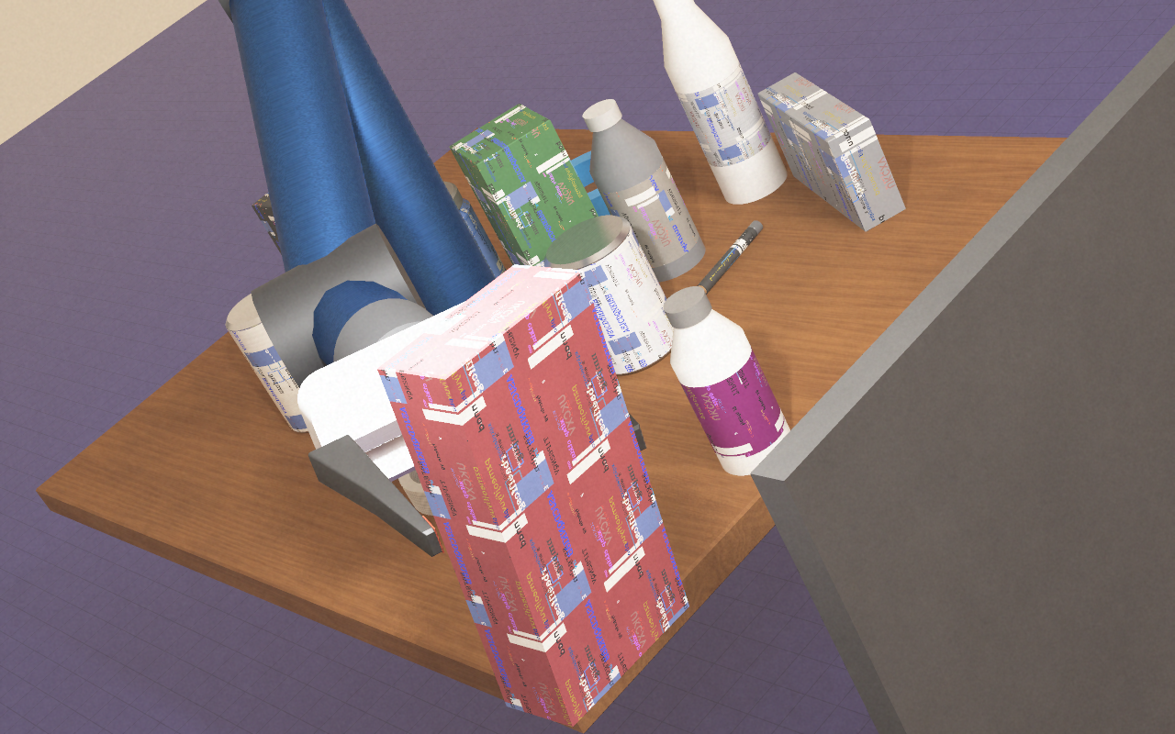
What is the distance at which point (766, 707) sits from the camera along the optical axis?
1990mm

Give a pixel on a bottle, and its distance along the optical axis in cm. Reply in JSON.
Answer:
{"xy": [723, 383], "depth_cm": 120.0}

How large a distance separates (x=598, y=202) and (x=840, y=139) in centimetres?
32.7

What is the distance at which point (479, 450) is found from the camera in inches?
27.34

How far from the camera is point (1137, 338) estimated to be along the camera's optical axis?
899mm

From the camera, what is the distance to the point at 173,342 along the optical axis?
364.1 cm

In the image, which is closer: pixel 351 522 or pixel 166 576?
pixel 351 522

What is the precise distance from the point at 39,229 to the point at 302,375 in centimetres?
396.8

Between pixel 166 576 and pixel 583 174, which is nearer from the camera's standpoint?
pixel 583 174

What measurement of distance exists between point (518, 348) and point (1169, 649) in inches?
17.52

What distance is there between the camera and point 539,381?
2.349 ft

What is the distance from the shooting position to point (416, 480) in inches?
55.51

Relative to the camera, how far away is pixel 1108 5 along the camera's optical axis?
304.6 cm

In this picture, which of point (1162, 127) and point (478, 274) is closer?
point (1162, 127)

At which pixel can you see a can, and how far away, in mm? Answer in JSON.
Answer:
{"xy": [618, 290], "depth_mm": 1381}

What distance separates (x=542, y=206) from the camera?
144.3 cm

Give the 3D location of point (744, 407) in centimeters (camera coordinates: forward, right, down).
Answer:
(121.2, 10.6, 2.8)

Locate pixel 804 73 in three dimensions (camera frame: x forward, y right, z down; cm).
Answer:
(336.7, 40.8, -55.1)

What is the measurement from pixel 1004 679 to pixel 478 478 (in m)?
0.310
